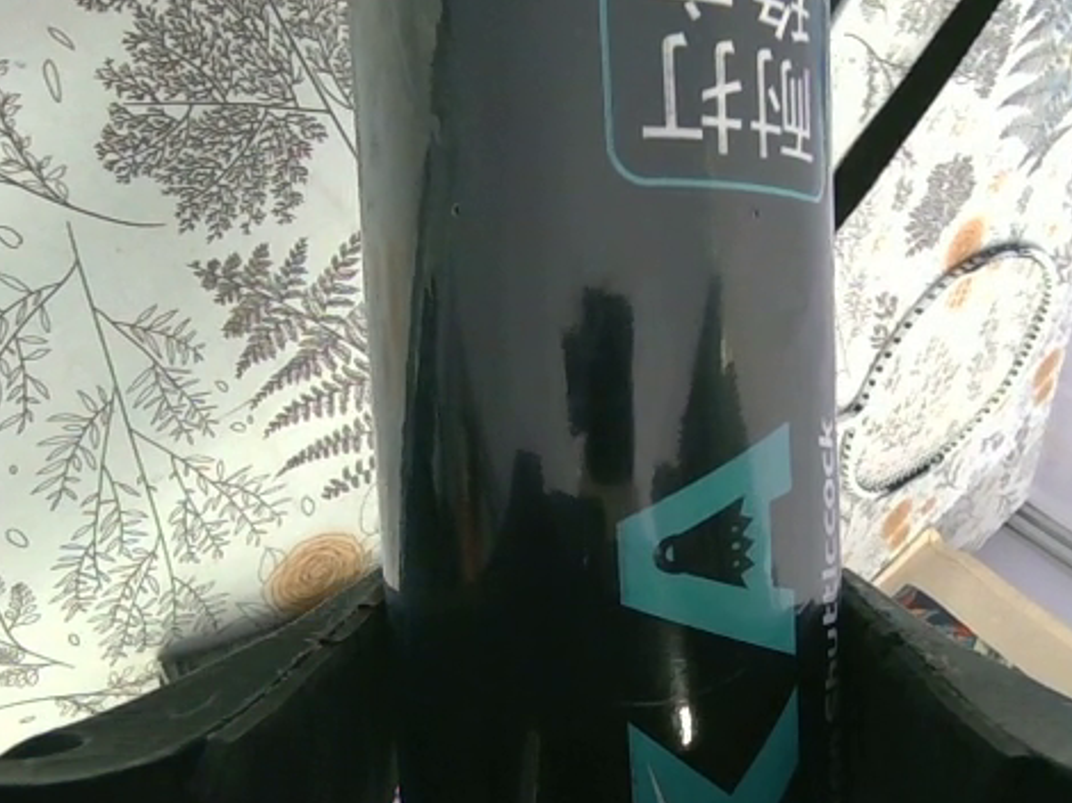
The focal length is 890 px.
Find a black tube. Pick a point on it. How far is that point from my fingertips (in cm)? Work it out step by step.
Where the fingertips would meet: pixel (616, 582), depth ≈ 14.9 cm
Black tube: pixel (603, 265), depth ≈ 9.6 cm
Forward = object depth − fingertip depth = 9.6 − 14.9 = -5.3 cm
Right of the fingertips ≈ -0.1 cm
Down from the fingertips ≈ -4.1 cm
Straight-line distance = √(forward² + right² + down²) = √((-5.3)² + (-0.1)² + (-4.1)²) = 6.7 cm
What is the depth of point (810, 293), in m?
0.111
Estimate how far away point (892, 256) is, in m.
0.499
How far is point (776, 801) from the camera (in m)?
0.109
